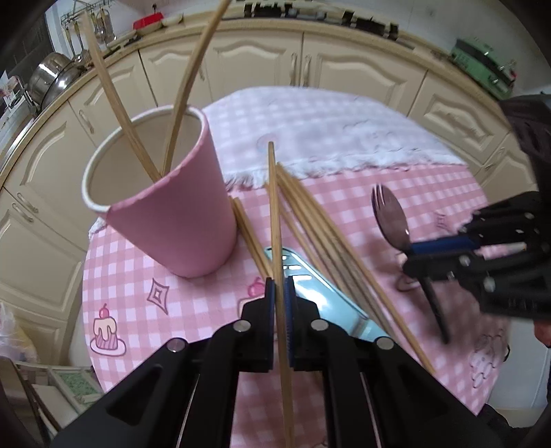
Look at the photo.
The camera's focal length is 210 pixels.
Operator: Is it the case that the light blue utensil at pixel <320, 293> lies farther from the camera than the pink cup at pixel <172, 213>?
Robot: Yes.
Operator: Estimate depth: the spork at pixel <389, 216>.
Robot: Estimated at 13.4 cm.
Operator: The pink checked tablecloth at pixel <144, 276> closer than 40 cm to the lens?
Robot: Yes.
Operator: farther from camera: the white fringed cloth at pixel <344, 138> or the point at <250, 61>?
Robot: It's the point at <250, 61>.
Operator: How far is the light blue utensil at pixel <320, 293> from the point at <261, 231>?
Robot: 7.3 cm
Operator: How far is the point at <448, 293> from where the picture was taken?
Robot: Estimated at 15.6 cm.
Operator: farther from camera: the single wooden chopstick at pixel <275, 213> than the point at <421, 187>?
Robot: No.
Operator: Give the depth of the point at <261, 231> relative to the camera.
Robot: That's 18.7 cm.
